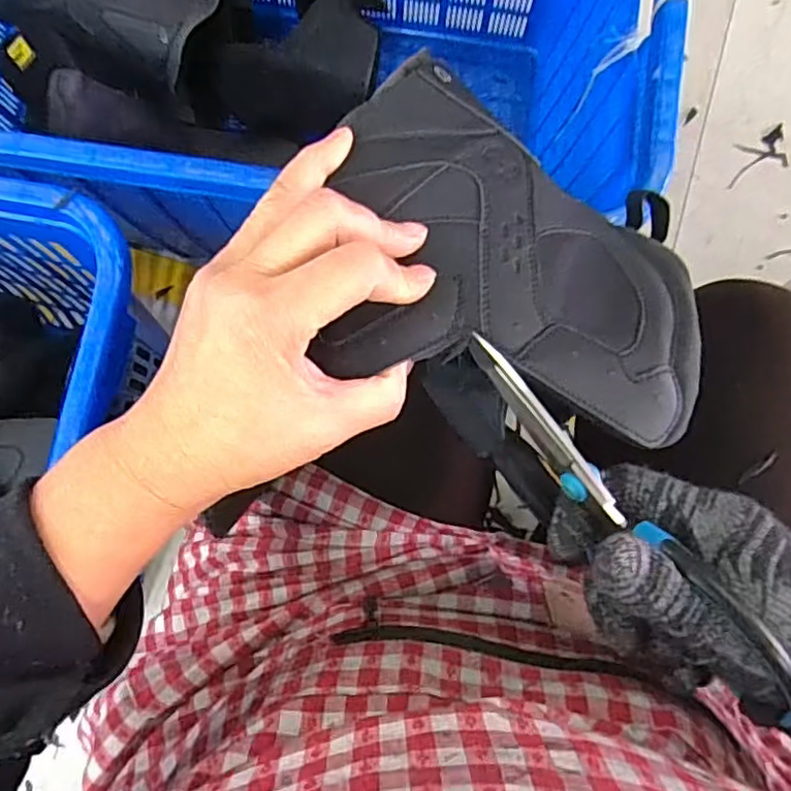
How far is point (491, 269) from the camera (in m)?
0.278
